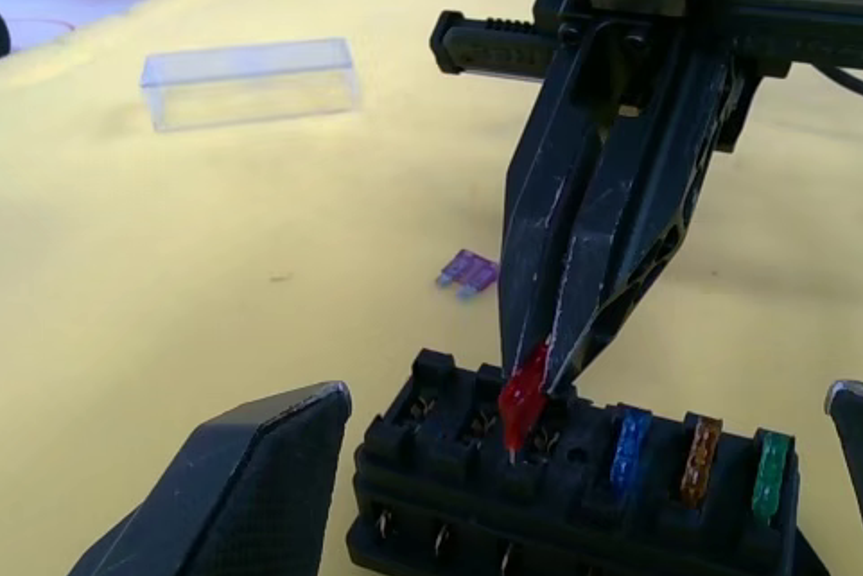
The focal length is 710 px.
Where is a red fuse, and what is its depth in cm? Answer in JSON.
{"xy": [521, 402], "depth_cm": 13.5}
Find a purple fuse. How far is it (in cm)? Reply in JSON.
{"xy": [470, 275], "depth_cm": 24.7}
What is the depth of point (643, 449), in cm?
14.5
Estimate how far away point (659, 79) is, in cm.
14.0
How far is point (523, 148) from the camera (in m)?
0.144
